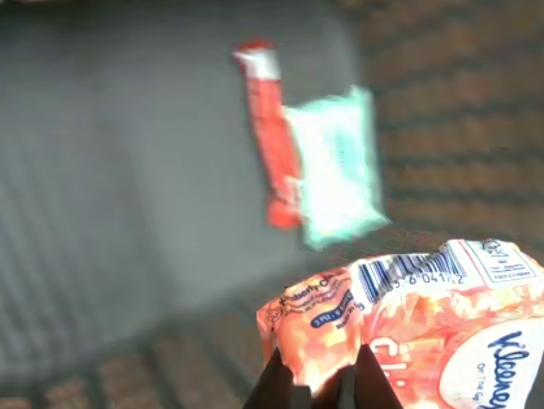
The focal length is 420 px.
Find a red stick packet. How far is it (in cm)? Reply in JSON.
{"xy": [267, 130], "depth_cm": 34.3}
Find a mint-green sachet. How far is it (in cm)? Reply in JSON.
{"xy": [339, 164], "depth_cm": 35.9}
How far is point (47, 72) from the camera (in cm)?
26.6
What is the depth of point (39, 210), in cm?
27.3
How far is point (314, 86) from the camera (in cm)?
36.1
